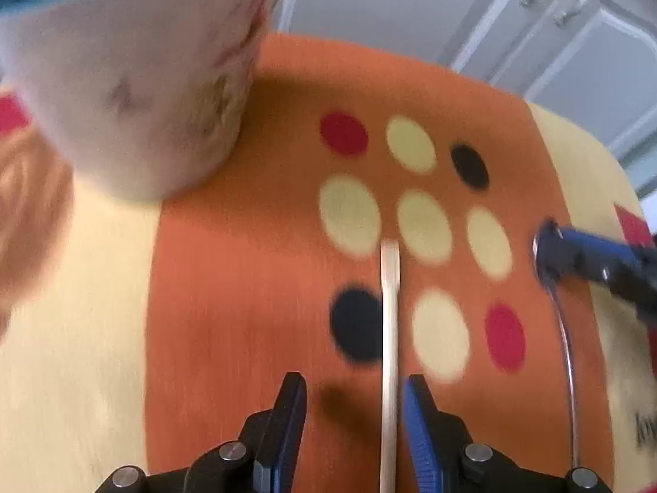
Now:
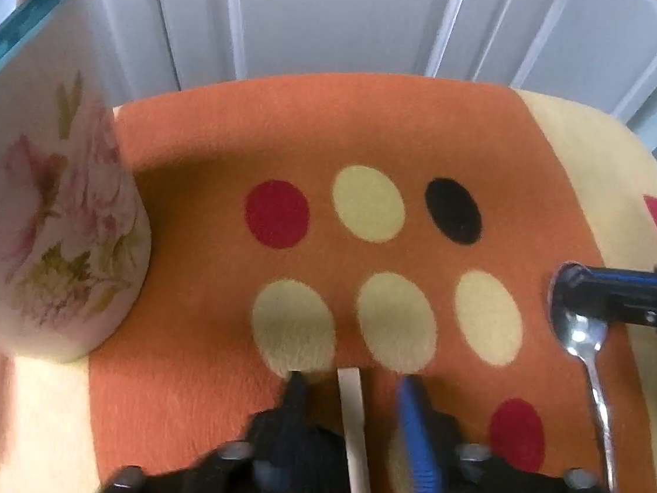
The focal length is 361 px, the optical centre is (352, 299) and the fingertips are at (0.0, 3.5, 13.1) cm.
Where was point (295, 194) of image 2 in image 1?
[358, 124]
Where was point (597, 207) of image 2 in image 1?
[575, 199]
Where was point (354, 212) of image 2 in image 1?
[400, 147]
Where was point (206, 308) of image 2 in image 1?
[282, 181]
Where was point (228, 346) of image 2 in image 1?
[298, 210]
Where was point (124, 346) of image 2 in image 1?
[201, 197]
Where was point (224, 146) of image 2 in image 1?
[304, 78]
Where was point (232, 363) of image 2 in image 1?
[299, 225]
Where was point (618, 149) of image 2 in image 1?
[599, 164]
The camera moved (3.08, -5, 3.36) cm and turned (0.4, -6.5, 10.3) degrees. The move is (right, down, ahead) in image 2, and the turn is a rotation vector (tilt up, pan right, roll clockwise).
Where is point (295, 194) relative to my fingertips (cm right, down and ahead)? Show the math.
Match in image 1: (358, 124)
Lens distortion: noticeable, but triangulation still works here
With the camera's turn undone = (358, 124) rotated by (-0.4, 6.5, -10.3) degrees = (368, 125)
Parallax in x = 368 - 295 = 73 px
Pixels from centre = 368 - 352 = 16 px
Depth = (focal length × move right - pixels from centre × move ahead) / parallax = (361 × 3.08 - 16 × 3.36) / 73 = (1111.88 - 53.76) / 73 = 1058.12 / 73 = 14.5 cm
Right of the camera ≈ -2.4 cm
Down from the camera ≈ -4.4 cm
From the fingertips = (right, down, depth) - fingertips = (-2.4, -4.4, 14.5) - (0.0, 3.5, 13.1) = (-2.4, -7.9, 1.4) cm
Between the fingers? no
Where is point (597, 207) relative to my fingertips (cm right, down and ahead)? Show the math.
Match in image 1: (575, 199)
Lens distortion: too large to triangulate
Depth by eye ≈ 17.0 cm
Right of the camera ≈ 14.3 cm
Down from the camera ≈ -5.4 cm
From the fingertips = (right, down, depth) - fingertips = (14.3, -5.4, 17.0) - (0.0, 3.5, 13.1) = (14.3, -8.9, 3.9) cm
Between the fingers? no
